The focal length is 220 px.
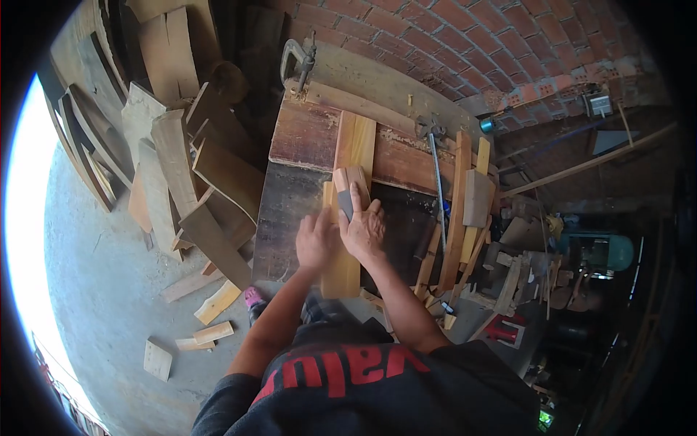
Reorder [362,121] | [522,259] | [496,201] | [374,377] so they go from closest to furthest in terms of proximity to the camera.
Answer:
[374,377] → [362,121] → [496,201] → [522,259]

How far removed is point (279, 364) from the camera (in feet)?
0.70

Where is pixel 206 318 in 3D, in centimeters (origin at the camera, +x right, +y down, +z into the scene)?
(-83.2, 57.9, 101.8)

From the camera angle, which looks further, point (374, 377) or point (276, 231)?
point (276, 231)

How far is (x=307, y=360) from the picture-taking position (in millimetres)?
217

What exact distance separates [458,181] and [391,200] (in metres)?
0.25

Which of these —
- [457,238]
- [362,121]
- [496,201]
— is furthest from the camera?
[496,201]

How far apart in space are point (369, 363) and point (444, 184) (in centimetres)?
58.9

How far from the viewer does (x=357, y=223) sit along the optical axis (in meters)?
0.45

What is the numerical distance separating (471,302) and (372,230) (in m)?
1.91

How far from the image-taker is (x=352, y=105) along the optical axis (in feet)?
1.75

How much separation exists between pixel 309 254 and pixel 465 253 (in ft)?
1.76

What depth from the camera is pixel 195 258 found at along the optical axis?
101.6cm

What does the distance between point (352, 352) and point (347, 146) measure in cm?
43.8

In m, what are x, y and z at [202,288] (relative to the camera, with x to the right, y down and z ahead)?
(-0.818, 0.389, 1.008)

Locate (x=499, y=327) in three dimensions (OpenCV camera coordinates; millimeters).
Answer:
(1613, 1154, 1779)

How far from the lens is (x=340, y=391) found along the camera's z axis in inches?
7.30

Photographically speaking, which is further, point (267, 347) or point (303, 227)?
point (303, 227)

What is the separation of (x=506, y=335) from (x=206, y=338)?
8.659 ft

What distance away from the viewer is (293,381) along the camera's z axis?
0.18 meters

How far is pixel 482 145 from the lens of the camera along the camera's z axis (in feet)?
2.35

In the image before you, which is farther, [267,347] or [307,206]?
[307,206]

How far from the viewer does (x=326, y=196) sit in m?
0.51
